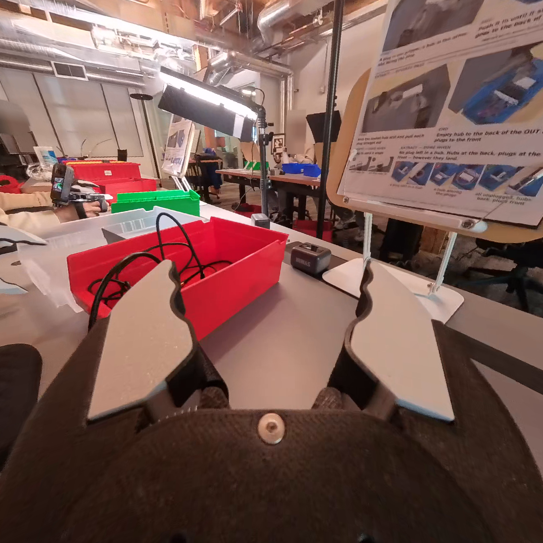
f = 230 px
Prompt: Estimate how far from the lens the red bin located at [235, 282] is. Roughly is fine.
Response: 337 millimetres

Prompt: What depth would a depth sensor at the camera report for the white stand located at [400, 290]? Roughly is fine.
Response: 99 millimetres

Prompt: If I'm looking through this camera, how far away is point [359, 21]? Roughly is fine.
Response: 3846 millimetres

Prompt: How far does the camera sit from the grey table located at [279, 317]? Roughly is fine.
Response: 374 millimetres

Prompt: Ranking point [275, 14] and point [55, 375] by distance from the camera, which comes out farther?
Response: Point [275, 14]

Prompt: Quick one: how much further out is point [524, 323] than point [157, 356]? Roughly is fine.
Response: 293 millimetres

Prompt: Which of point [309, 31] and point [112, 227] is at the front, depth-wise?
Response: Point [112, 227]

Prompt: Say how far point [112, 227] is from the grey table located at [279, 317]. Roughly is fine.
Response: 472 millimetres

